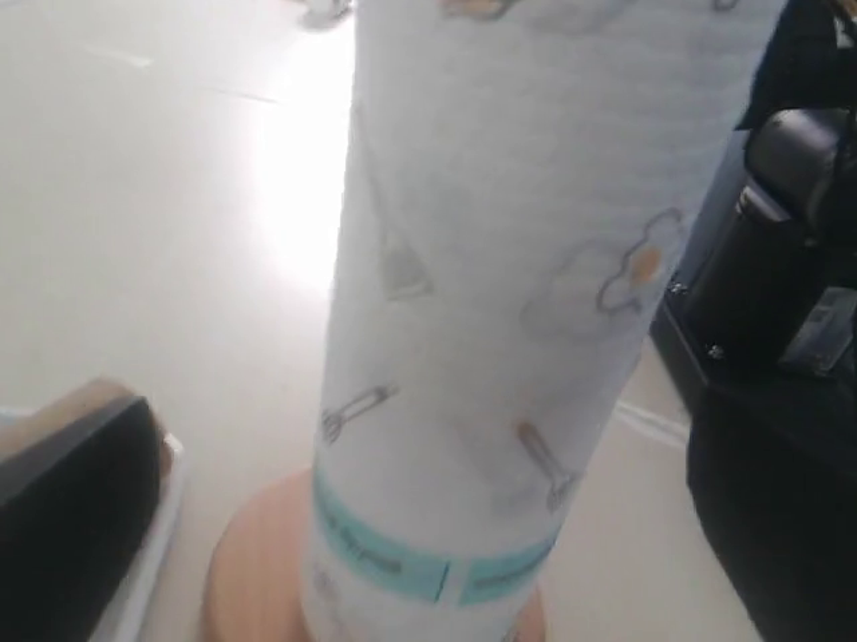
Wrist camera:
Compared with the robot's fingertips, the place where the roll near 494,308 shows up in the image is higher.
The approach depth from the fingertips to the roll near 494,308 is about 0.02 m.
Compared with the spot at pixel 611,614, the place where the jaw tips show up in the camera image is higher.
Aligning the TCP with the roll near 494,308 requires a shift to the right.
